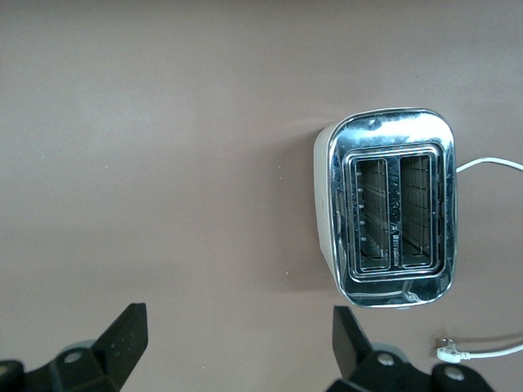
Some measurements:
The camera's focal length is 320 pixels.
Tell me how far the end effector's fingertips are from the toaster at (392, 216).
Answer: From the fingertips, the distance to the toaster at (392, 216) comes to 28.4 cm.
